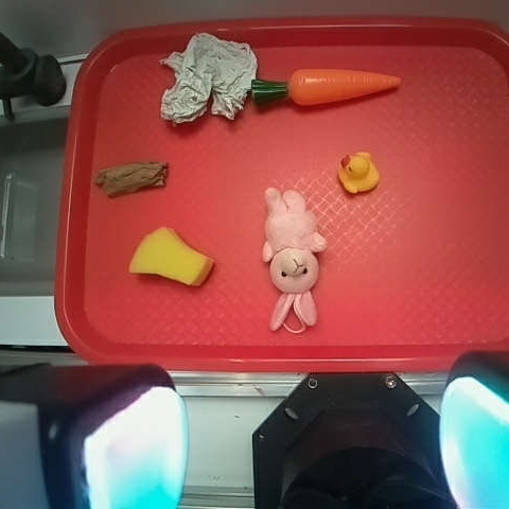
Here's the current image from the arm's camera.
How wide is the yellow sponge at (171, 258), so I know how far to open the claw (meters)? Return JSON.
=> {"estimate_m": 0.034}
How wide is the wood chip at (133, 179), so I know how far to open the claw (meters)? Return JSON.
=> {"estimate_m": 0.024}
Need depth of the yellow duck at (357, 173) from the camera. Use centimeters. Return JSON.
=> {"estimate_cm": 27.5}
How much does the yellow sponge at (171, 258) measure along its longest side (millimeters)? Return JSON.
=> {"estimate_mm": 59}
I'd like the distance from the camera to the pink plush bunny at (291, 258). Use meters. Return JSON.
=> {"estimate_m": 0.255}
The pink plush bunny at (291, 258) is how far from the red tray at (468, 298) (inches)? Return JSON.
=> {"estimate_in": 5.9}
